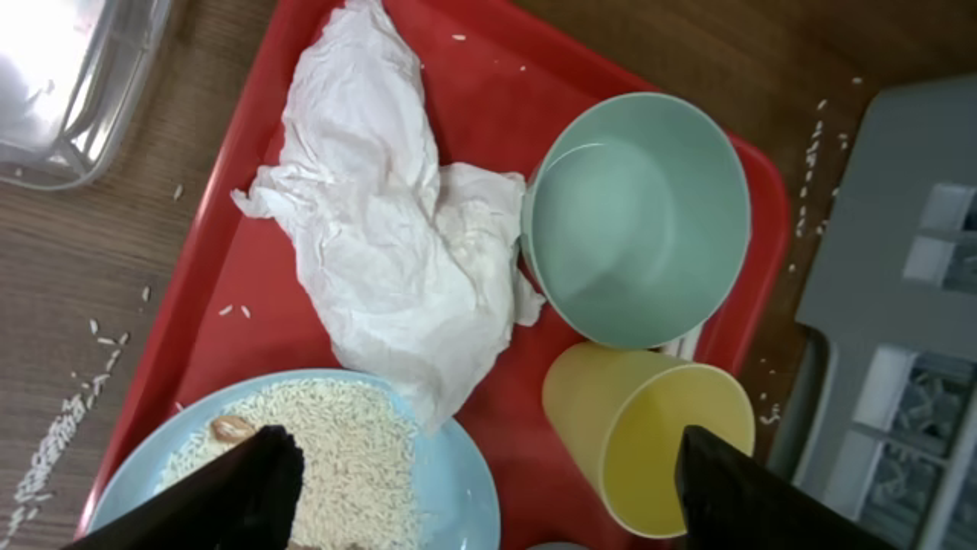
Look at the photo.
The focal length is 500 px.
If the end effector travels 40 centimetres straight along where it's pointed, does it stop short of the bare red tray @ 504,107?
no

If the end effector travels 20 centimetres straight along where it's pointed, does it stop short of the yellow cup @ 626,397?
no

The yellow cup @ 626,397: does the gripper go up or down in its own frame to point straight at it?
down

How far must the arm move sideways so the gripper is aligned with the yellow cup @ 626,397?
right by 5.6 centimetres

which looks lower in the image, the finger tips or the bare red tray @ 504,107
the finger tips

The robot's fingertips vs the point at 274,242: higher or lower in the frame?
lower

